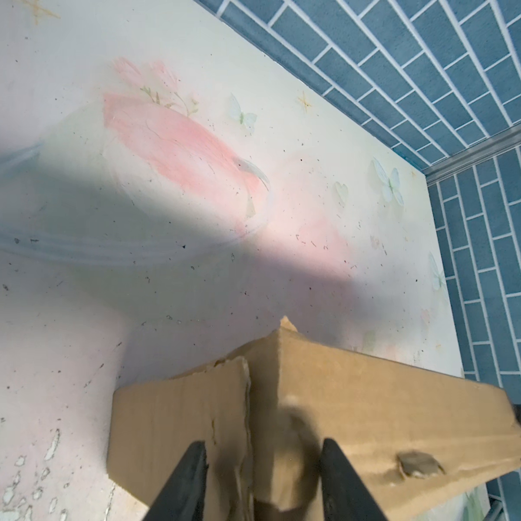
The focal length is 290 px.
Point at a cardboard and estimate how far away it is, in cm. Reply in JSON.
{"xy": [390, 409], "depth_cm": 13.3}
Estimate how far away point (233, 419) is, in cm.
9.8
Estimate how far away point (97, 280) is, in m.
0.218
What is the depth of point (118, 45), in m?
0.268
